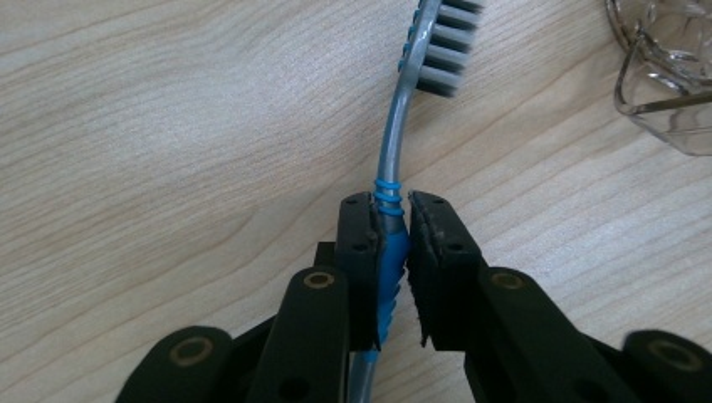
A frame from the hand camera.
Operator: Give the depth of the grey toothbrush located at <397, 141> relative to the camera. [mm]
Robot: 89 mm
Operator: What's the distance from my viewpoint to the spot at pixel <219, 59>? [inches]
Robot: 4.6 in
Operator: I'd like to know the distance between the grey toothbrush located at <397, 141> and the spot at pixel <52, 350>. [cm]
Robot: 12.7 cm
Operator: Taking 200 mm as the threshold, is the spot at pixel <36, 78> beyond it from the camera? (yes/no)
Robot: No
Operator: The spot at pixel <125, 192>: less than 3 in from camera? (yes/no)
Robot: No
